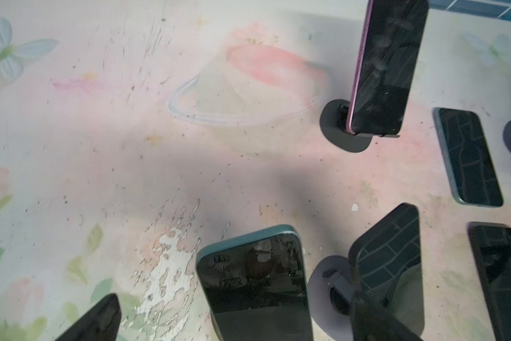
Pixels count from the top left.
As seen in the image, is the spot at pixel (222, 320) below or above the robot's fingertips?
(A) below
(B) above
A

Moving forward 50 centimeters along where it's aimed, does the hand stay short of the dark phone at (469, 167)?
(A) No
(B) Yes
A

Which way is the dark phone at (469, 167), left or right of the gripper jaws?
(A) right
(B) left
A

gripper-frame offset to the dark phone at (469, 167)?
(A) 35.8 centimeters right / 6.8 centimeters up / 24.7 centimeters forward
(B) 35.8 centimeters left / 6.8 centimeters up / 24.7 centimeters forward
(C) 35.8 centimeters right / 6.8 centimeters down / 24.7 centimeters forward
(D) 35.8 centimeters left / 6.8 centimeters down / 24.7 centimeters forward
C

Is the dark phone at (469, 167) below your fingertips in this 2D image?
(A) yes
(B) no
B

